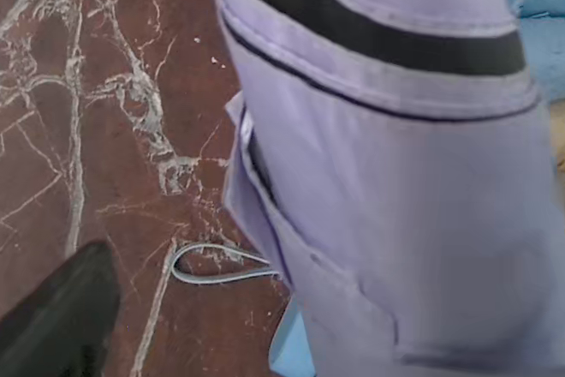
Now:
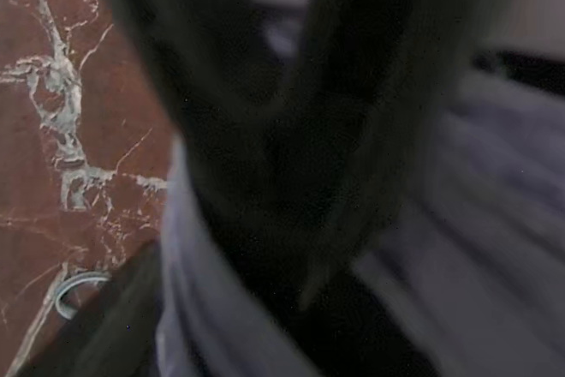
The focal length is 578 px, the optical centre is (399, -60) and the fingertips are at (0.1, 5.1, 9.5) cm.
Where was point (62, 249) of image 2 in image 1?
[169, 227]
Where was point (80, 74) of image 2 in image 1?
[156, 83]
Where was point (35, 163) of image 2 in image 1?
[134, 159]
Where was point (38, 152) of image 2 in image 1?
[135, 150]
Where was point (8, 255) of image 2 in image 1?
[127, 236]
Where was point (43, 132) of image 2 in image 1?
[136, 134]
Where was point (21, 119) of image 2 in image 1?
[117, 126]
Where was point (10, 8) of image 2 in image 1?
[92, 39]
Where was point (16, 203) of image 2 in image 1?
[126, 194]
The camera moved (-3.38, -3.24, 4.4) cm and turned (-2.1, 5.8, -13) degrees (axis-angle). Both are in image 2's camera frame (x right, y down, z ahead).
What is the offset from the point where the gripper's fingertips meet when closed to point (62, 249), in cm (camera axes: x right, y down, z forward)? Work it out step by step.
Match in image 1: (169, 227)
Lens distortion: small
With the camera's turn undone = (169, 227) rotated by (2.1, -5.8, 13) degrees = (43, 148)
Disparity in y = 148 - 249 = -101 px
Pixels from centre = 148 - (-60) = 208 px
Depth = (focal length × move down - pixels from centre × move ahead) / disparity = (578 × (-3.24) - 208 × 4.4) / (-101) = (-1872.72 - 915.2) / (-101) = -2787.92 / (-101) = 27.6 cm
Right of the camera ≈ -16.1 cm
Down from the camera ≈ 13.9 cm
Offset = (right, down, depth) - fingertips = (-16.1, 13.9, 27.6) - (0.1, 5.1, 9.5) = (-16.2, 8.8, 18.1) cm
Is that point where the fingertips would close? no
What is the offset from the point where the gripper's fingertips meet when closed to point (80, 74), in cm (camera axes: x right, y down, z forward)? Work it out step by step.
Match in image 1: (156, 83)
Lens distortion: small
With the camera's turn undone = (156, 83) rotated by (2.1, -5.8, 13) degrees = (61, 0)
Disparity in y = 0 - 74 = -74 px
Pixels from centre = 0 - (-60) = 60 px
Depth = (focal length × move down - pixels from centre × move ahead) / disparity = (578 × (-3.24) - 60 × 4.4) / (-74) = (-1872.72 - 264) / (-74) = -2136.72 / (-74) = 28.9 cm
Right of the camera ≈ -16.0 cm
Down from the camera ≈ 6.3 cm
Offset = (right, down, depth) - fingertips = (-16.0, 6.3, 28.9) - (0.1, 5.1, 9.5) = (-16.1, 1.2, 19.4) cm
Is that point where the fingertips would close? no
